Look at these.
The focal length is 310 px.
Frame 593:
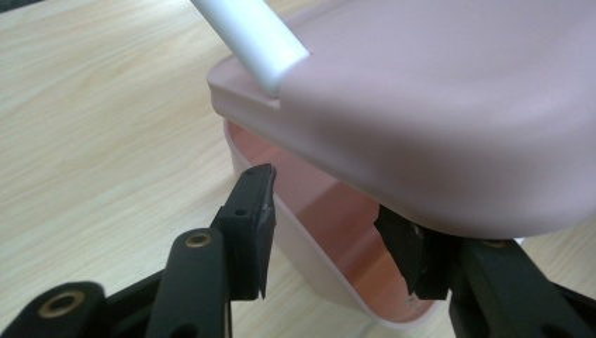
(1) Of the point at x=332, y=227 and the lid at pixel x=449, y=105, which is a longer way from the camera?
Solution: point at x=332, y=227
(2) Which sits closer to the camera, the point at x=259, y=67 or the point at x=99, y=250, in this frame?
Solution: point at x=259, y=67
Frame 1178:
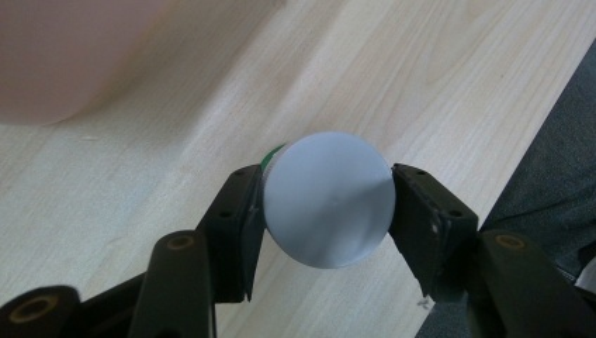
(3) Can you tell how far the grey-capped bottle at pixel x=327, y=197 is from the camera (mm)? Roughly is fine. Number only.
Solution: 78
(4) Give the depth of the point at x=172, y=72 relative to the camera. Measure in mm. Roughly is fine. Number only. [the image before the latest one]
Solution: 317
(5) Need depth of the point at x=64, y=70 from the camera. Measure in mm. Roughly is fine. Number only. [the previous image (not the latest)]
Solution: 296
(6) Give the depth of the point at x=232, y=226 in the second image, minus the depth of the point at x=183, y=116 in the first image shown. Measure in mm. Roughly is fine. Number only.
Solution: -235
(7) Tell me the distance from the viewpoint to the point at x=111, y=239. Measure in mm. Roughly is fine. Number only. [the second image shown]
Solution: 127
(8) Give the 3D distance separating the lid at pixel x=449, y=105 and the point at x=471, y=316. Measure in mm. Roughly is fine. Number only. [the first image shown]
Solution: 47
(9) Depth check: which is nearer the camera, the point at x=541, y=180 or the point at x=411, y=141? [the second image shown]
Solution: point at x=411, y=141
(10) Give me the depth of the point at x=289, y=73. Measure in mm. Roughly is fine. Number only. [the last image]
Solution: 141
